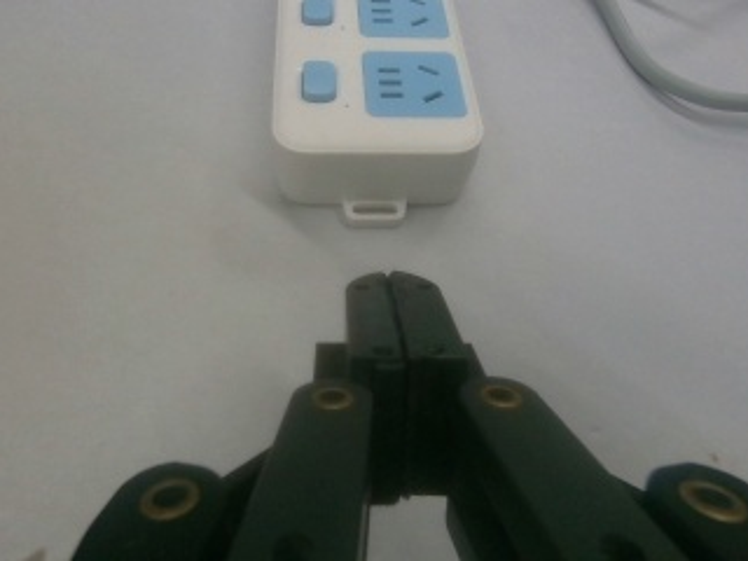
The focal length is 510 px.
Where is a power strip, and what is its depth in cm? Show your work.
Position in the image: (375, 118)
Edge pixels: (274, 113), (478, 113)
Span in pixels = 478 - 274 = 204 px
Physical span ≈ 6.9 cm
Depth = focal length · physical span / span in pixels = 510 · 6.9 / 204 = 17.2 cm
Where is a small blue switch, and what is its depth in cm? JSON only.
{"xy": [316, 68], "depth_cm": 17.8}
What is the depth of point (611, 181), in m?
0.201
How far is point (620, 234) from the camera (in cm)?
18.8
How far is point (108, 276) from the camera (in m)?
0.169
